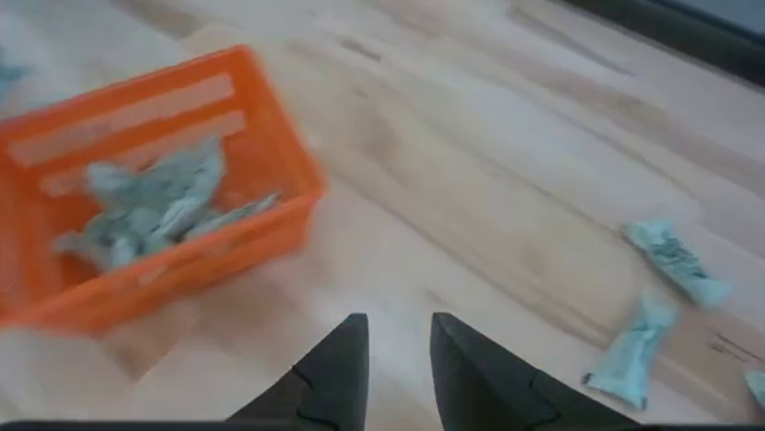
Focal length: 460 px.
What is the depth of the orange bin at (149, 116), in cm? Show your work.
True size ≈ 11.5 cm
Edge pixels: (97, 91), (164, 303)
Apparent size = √((164 − 97)² + (303 − 91)²) = 222 px
Depth = focal length × true size ÷ apparent size = 460 × 11.5 ÷ 222 = 23.8 cm
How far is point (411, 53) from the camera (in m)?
0.330
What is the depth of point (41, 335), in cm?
23.3
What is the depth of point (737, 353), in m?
0.227
